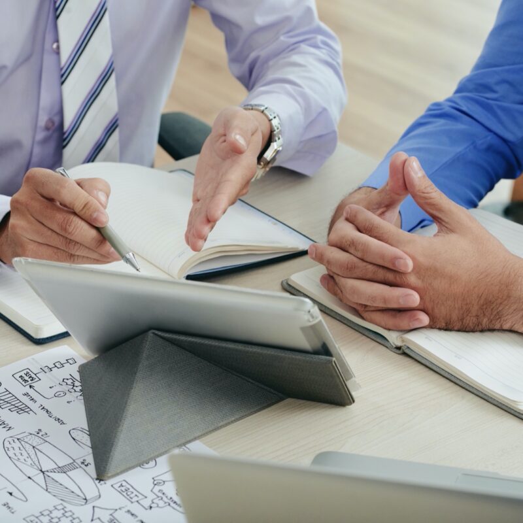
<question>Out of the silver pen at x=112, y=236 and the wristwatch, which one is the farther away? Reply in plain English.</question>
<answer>In this photo, of the silver pen at x=112, y=236 and the wristwatch, the more distant one is the wristwatch.</answer>
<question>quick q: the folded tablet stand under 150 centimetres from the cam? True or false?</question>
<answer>True</answer>
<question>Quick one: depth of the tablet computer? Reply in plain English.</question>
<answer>The tablet computer has a depth from the camera of 90.4 centimetres.</answer>
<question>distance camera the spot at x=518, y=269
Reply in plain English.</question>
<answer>From the viewpoint of this photo, the spot at x=518, y=269 is 107.0 centimetres away.</answer>
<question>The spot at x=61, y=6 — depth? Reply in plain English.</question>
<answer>The depth of the spot at x=61, y=6 is 125.5 centimetres.</answer>
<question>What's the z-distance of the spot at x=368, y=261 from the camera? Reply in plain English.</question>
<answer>The z-distance from the camera to the spot at x=368, y=261 is 106.9 centimetres.</answer>
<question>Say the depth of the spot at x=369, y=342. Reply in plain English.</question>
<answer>The distance between the lens and the spot at x=369, y=342 is 104.2 centimetres.</answer>
